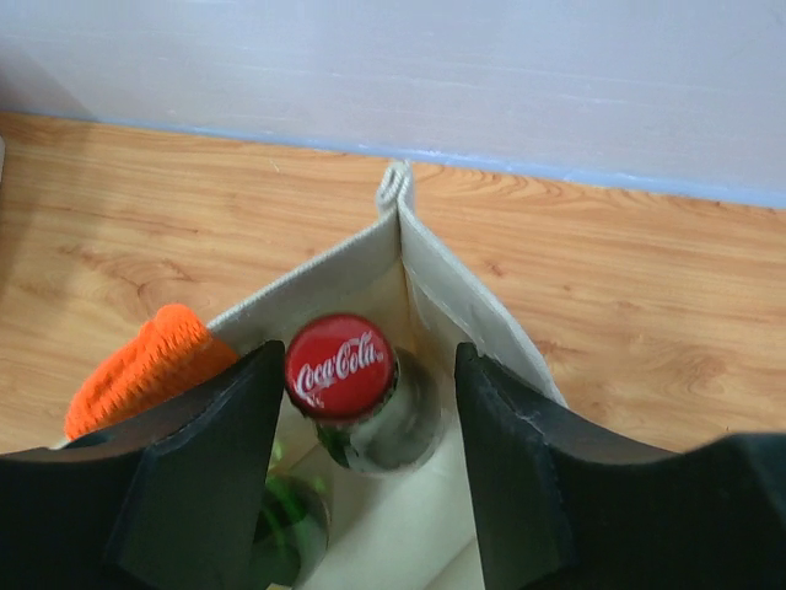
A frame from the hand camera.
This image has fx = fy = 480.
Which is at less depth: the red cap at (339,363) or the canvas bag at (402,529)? The red cap sits closer.
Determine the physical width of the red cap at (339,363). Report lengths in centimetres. Around 2.7 cm, I'd say.
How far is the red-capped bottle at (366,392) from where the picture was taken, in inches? Approximately 4.5 in.
